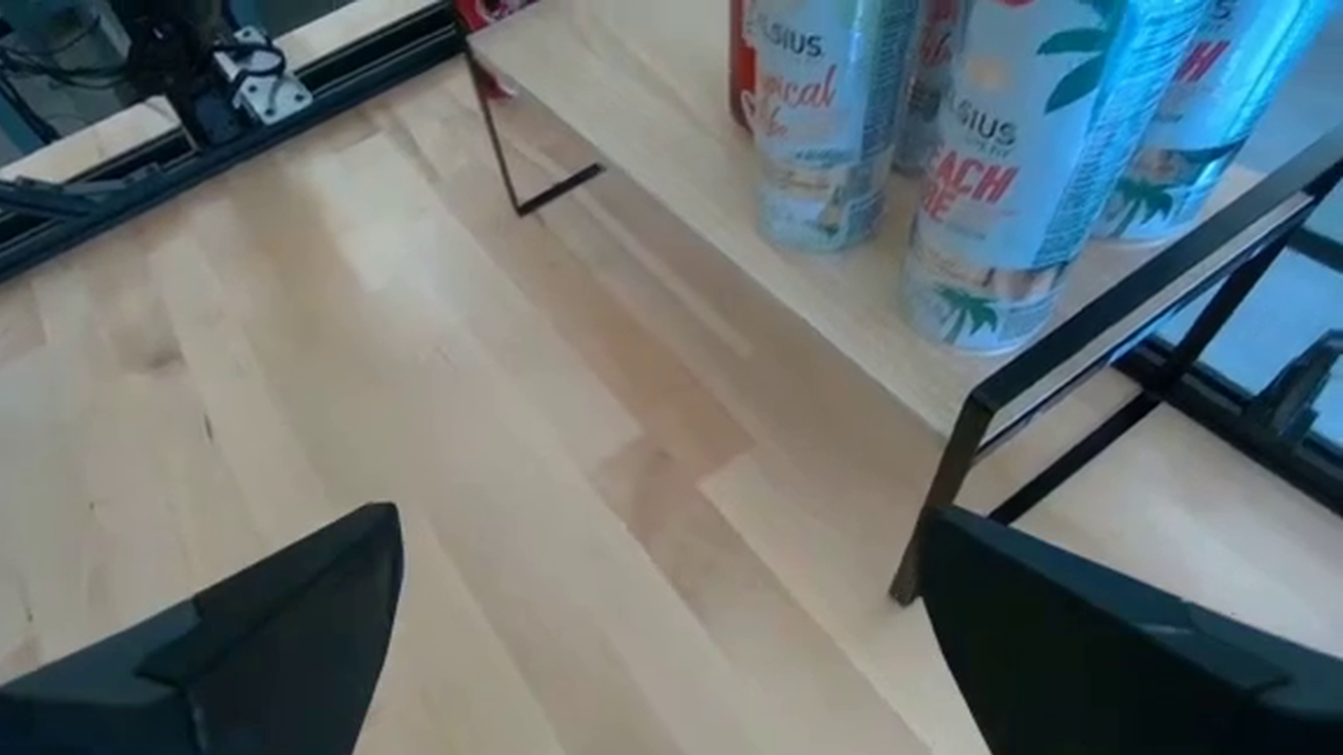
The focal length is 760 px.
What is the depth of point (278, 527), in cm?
47.4
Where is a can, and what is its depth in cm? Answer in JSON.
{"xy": [1066, 61], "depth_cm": 19.3}
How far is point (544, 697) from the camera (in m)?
0.391
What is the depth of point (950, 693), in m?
0.362
